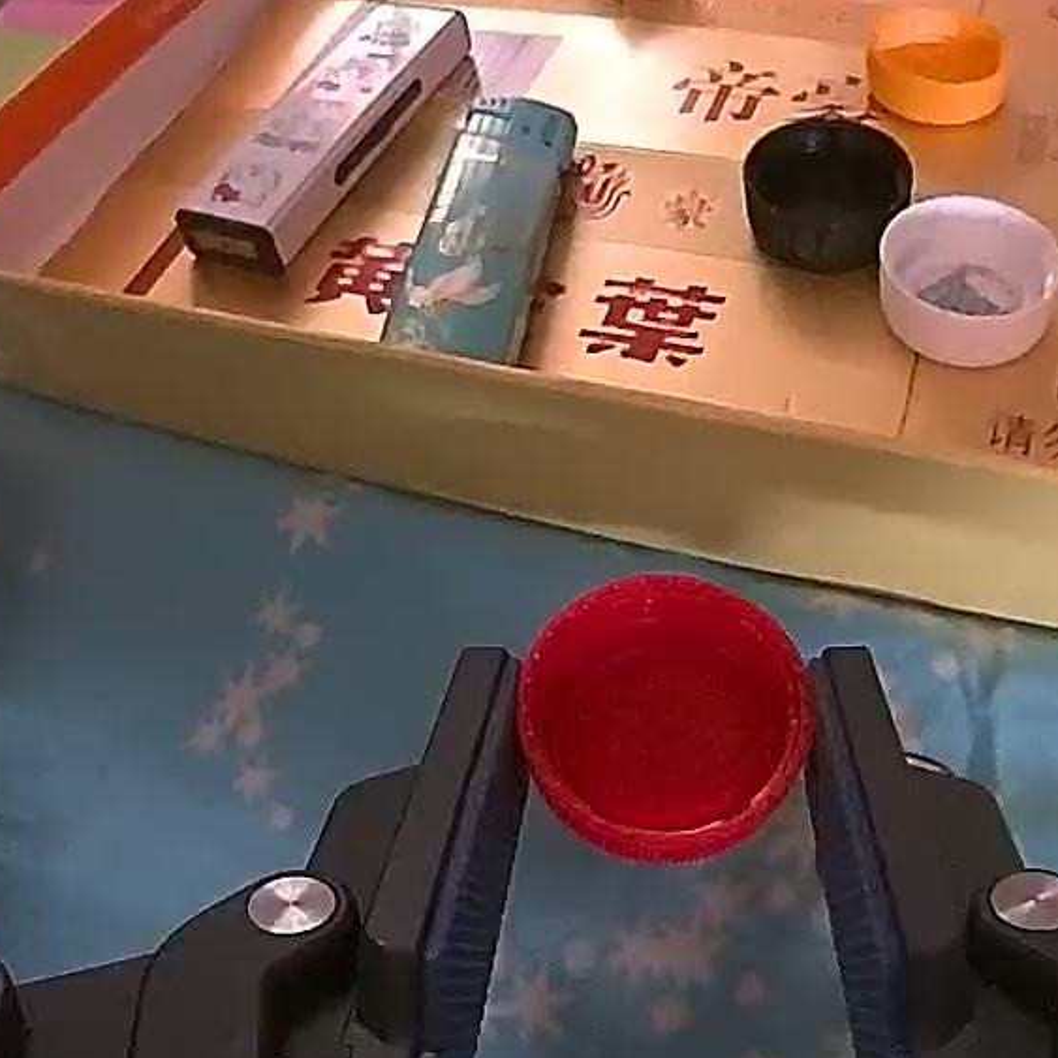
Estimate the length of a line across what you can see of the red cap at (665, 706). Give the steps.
Actual size ≈ 3.0 cm
Edges: (665, 575), (665, 863)
Apparent size = 863 - 575 = 288 px
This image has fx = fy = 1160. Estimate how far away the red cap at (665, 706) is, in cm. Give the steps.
Distance = focal length · actual size / apparent size = 1160 · 3.0 / 288 = 12.1 cm
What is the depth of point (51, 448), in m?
0.183
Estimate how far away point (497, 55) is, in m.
0.255
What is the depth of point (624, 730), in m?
0.119
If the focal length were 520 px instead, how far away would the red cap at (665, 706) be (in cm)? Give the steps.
Distance = focal length · actual size / apparent size = 520 · 3.0 / 288 = 5.4 cm
